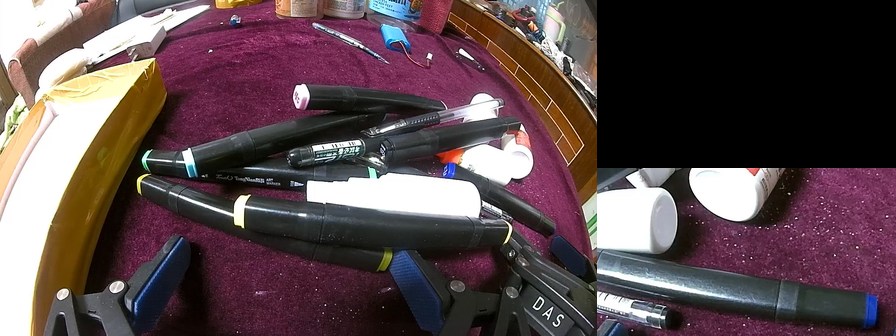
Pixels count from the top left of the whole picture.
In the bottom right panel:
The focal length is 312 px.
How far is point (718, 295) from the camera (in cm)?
12.4
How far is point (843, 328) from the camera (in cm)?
12.8
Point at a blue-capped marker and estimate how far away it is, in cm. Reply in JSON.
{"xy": [705, 285], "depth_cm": 12.6}
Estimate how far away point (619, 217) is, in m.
0.127
